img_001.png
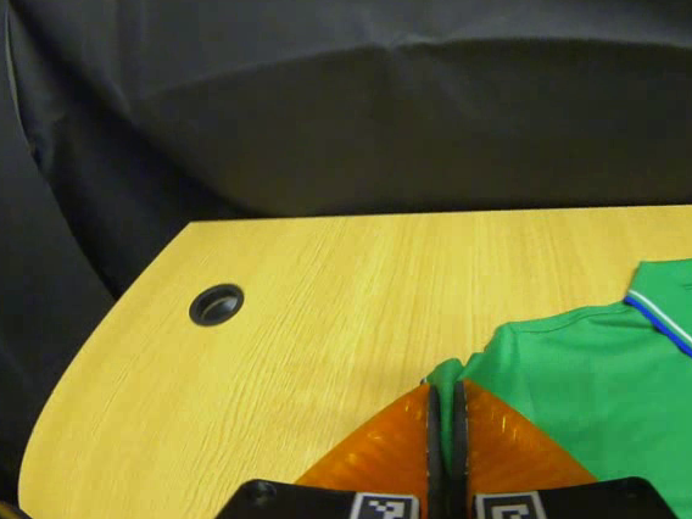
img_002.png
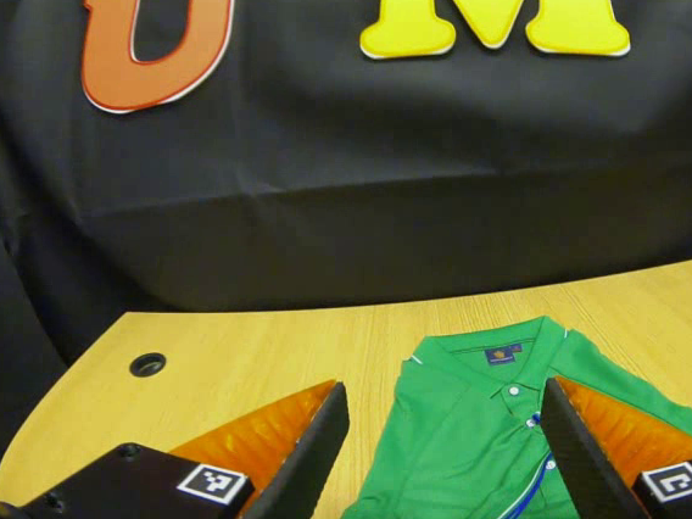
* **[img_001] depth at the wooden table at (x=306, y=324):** 280 mm
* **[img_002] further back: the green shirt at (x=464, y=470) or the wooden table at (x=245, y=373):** the wooden table
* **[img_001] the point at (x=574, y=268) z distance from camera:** 257 mm
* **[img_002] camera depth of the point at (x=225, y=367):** 422 mm
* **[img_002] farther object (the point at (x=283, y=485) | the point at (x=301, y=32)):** the point at (x=301, y=32)
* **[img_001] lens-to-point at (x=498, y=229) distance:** 321 mm
